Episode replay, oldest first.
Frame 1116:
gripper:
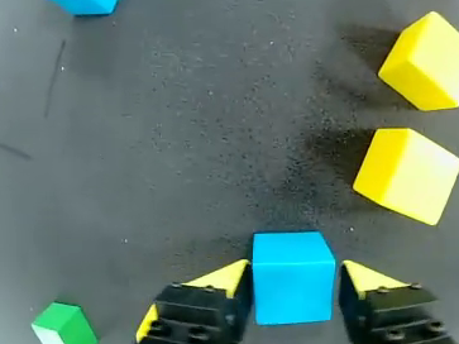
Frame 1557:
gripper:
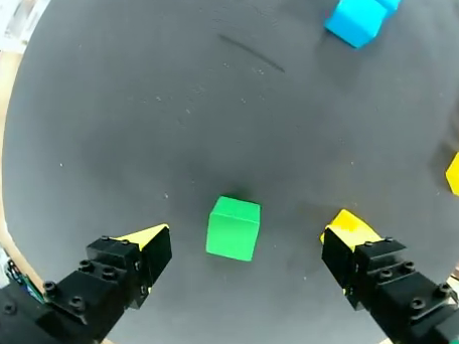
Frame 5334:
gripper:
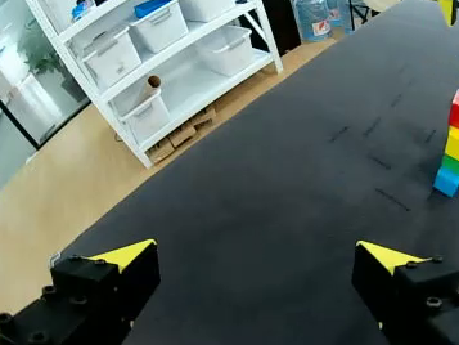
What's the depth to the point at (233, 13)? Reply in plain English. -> The point at (233, 13) has a depth from the camera of 140.2 cm.
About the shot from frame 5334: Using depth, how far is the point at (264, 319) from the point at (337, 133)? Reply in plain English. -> Measured point to point, the point at (264, 319) and the point at (337, 133) are 27.7 cm apart.
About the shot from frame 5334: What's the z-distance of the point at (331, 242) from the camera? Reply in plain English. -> The point at (331, 242) sits 28.7 cm from the camera.
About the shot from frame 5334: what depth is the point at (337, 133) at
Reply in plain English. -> Seen from the camera, the point at (337, 133) lies at a depth of 37.8 cm.
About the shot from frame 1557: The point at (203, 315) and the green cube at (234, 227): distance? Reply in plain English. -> The estimated distance from the green cube at (234, 227) to the point at (203, 315) is 13.9 cm.
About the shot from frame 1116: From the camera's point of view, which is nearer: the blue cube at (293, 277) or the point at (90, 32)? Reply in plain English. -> In the comparison between the blue cube at (293, 277) and the point at (90, 32), the closer to the camera is the blue cube at (293, 277).
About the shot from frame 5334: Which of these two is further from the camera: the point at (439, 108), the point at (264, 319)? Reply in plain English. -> Of the point at (439, 108) and the point at (264, 319), the camera is farther from the point at (439, 108).
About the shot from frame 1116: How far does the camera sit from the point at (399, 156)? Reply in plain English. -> The point at (399, 156) sits 7.9 cm from the camera.
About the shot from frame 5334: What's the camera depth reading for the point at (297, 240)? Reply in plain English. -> Relative to the camera, the point at (297, 240) sits at a depth of 30.5 cm.
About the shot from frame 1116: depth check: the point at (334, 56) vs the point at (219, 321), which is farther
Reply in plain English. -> Measured from the camera, the farther of the point at (334, 56) and the point at (219, 321) is the point at (334, 56).
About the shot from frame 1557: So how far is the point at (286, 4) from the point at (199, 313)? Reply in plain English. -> The point at (286, 4) and the point at (199, 313) sit about 29.0 cm from each other.
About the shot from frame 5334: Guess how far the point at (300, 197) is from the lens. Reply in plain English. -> The distance from the camera to the point at (300, 197) is 33.9 cm.
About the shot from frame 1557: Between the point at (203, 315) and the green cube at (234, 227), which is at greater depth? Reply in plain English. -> Seen from the camera, of the point at (203, 315) and the green cube at (234, 227) the further one is the point at (203, 315).
